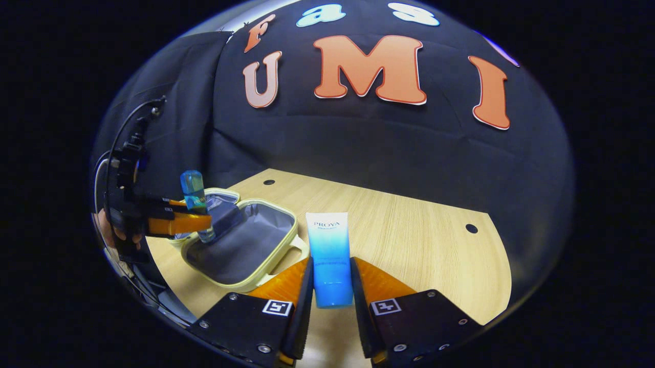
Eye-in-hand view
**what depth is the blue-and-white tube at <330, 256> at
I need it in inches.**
5.2 in

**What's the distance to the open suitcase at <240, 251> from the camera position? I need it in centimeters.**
34.0 cm

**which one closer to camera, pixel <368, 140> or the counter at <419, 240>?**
The counter at <419, 240>

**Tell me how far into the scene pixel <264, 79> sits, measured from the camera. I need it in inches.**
20.3 in

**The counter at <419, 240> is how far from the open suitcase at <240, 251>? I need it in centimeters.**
47.8 cm

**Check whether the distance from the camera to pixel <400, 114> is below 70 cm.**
Yes

